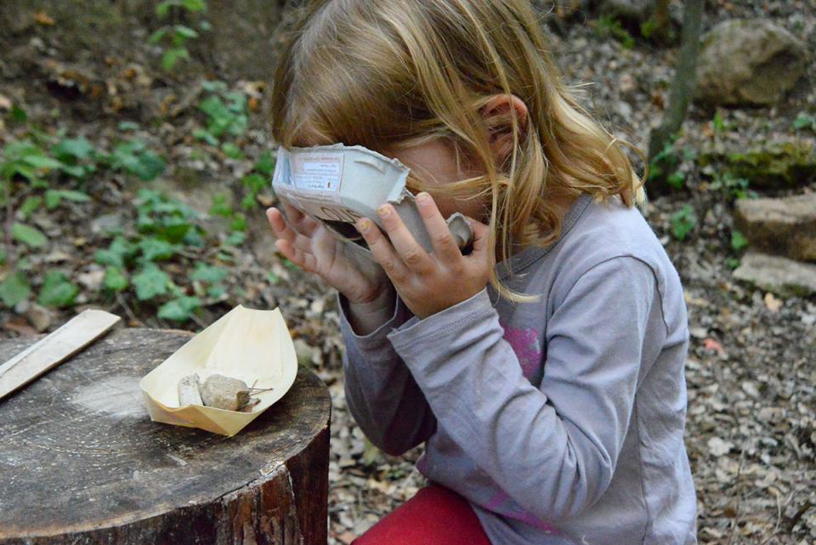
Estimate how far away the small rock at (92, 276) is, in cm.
320.9
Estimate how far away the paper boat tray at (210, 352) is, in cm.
159.2
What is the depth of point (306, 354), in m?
3.080
